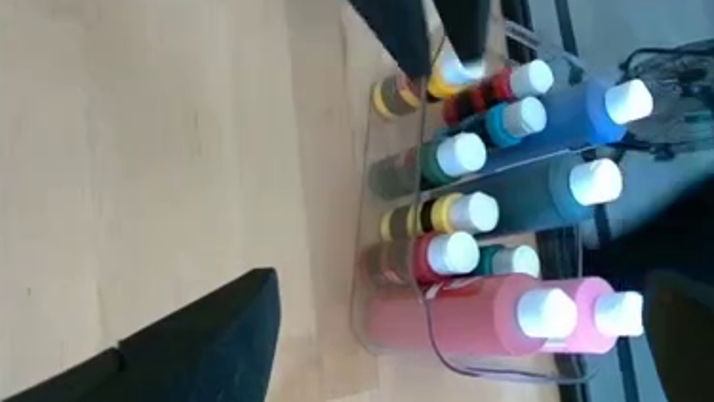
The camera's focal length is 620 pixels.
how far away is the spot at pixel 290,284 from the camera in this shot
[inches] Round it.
17 inches.
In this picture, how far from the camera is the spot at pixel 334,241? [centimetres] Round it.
46 centimetres.
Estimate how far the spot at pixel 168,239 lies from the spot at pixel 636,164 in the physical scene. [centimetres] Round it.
199 centimetres.
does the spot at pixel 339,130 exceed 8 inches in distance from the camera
Yes.
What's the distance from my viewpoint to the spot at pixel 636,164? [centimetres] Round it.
206 centimetres.
